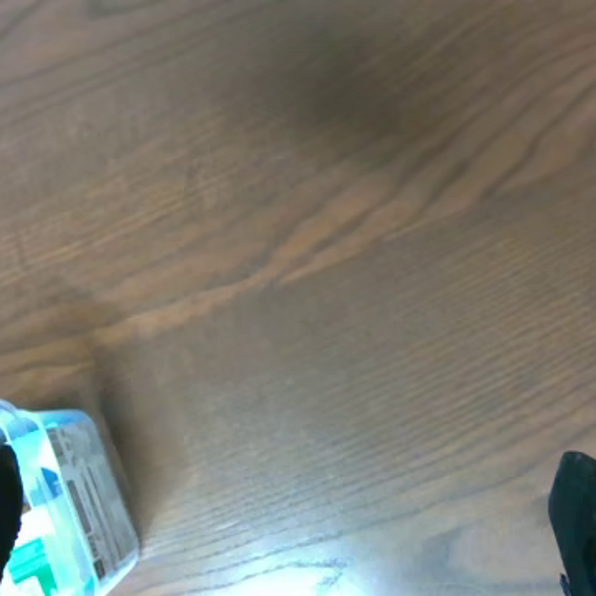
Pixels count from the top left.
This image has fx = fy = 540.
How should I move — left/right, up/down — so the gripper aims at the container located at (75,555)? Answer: left: 11.3 cm; down: 17.4 cm
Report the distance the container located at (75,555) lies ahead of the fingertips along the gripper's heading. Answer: roughly 13.0 cm
